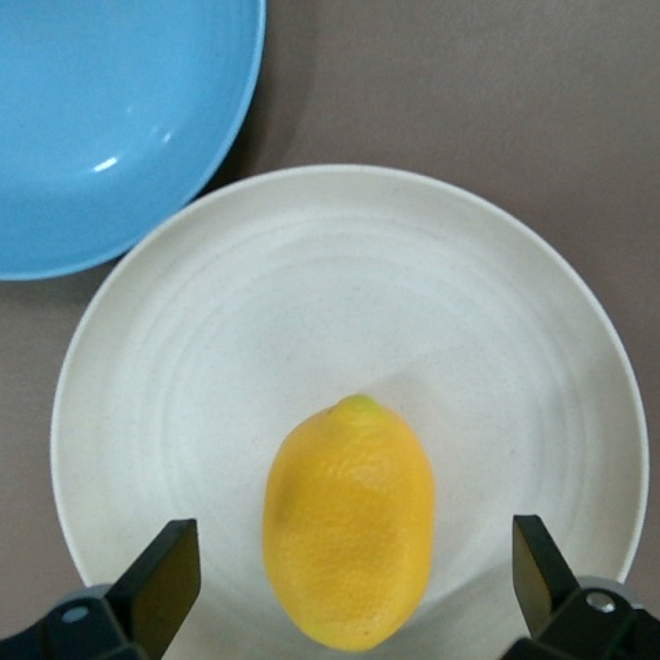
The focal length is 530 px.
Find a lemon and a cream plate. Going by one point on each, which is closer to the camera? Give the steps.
Lemon: pixel (349, 488), depth ≈ 17.7 cm
Cream plate: pixel (307, 288), depth ≈ 20.8 cm
Compare the depths: 17.7 < 20.8
Closer: lemon
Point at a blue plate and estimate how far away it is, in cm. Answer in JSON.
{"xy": [95, 110], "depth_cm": 20.6}
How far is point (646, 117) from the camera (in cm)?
21.0
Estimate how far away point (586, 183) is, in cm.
21.5
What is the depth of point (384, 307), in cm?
20.9
